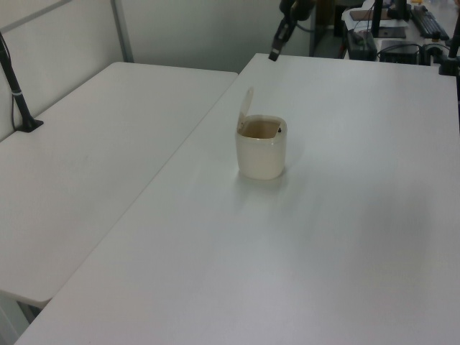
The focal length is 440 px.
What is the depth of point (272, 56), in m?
1.088
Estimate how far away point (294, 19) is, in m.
0.987
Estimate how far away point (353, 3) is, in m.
0.842
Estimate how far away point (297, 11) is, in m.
0.972
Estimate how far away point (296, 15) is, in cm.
97.9
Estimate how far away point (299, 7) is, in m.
0.965
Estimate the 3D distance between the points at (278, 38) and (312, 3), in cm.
10.4
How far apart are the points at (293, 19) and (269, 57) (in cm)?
13.3
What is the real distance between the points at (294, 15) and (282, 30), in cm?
4.2
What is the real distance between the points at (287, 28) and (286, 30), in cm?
0.7
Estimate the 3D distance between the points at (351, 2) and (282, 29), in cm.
19.9
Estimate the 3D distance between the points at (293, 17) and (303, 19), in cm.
2.5
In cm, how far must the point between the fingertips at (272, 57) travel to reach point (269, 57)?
1.0
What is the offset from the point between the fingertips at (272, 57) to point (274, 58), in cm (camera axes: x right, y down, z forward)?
0.2, 0.6, -1.4
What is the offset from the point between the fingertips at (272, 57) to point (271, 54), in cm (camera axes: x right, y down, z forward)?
-0.5, -0.2, -1.9
